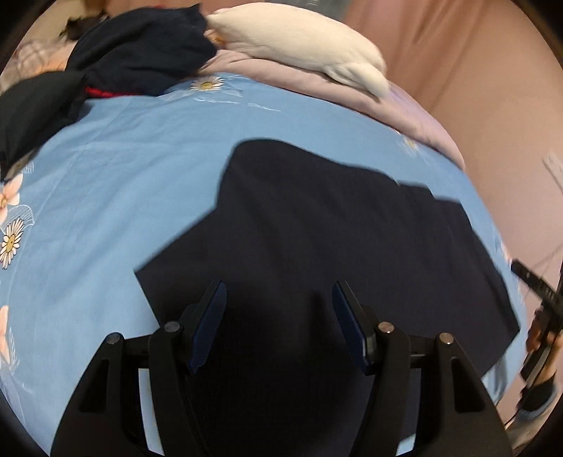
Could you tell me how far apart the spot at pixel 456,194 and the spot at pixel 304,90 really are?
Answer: roughly 50.0 cm
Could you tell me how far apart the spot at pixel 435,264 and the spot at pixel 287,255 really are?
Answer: roughly 18.9 cm
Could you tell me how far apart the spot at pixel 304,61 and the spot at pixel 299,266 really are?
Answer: roughly 47.6 cm
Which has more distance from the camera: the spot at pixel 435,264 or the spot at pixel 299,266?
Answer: the spot at pixel 435,264
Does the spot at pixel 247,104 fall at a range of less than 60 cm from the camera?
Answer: yep
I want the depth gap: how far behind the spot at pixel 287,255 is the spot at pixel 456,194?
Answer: roughly 29.9 cm
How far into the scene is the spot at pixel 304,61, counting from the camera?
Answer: roughly 38.7 cm
